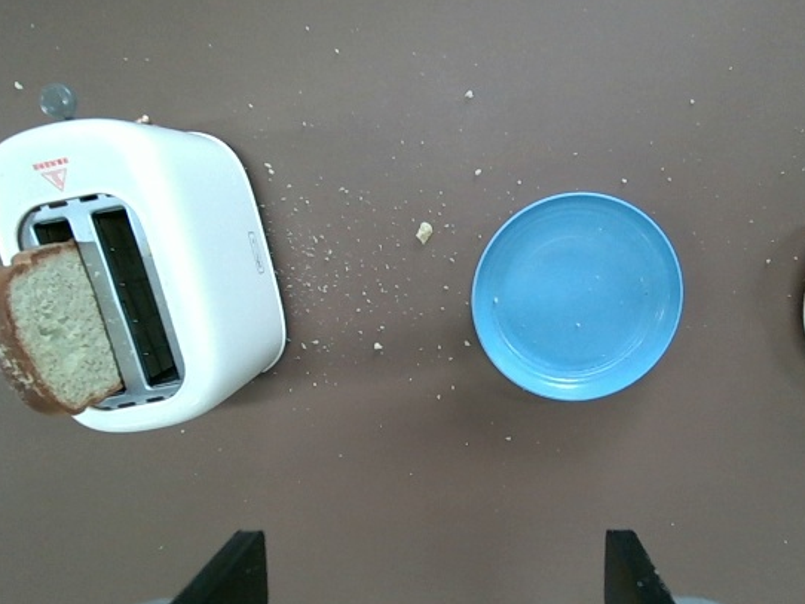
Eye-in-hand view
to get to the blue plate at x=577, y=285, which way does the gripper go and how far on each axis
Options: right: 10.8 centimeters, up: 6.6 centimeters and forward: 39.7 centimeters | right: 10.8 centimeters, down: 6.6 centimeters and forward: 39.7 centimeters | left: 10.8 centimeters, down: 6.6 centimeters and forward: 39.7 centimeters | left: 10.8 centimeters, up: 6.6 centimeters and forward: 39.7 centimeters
right: 10.8 centimeters, up: 6.6 centimeters and forward: 39.7 centimeters
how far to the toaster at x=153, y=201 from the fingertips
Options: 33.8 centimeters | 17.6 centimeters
33.8 centimeters
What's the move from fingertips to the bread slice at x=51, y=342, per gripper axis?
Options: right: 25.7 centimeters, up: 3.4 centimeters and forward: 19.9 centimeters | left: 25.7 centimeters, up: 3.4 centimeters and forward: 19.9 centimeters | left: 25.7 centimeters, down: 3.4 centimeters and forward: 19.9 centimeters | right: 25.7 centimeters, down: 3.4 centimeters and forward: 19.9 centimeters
left: 25.7 centimeters, up: 3.4 centimeters and forward: 19.9 centimeters
